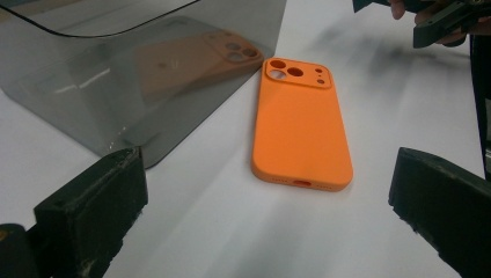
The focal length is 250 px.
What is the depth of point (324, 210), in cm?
17.3
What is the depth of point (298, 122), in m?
0.211
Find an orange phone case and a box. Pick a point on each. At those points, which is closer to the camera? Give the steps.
Orange phone case: pixel (300, 153), depth ~ 18.9 cm
Box: pixel (123, 68), depth ~ 12.2 cm
Compare the depths: 12.2 < 18.9
Answer: box
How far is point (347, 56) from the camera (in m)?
0.320
